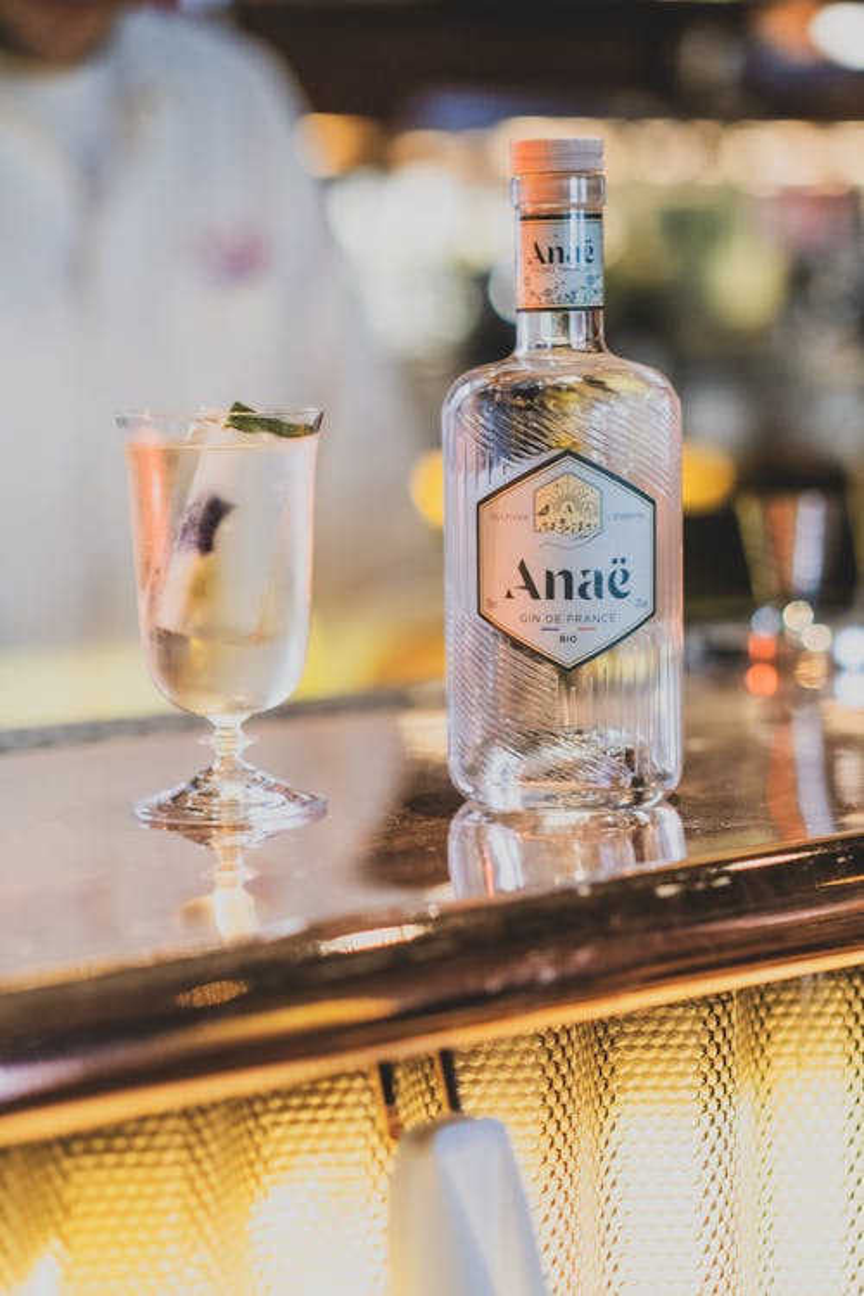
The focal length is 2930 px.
To grasp the stemmed cocktail glass, what opening width is needed?
2.6 in
To grasp the clear glass bottle near <564, 533>, what opening width is needed?
3.5 in
How long is the clear glass bottle near <564, 533>?
9.9 in
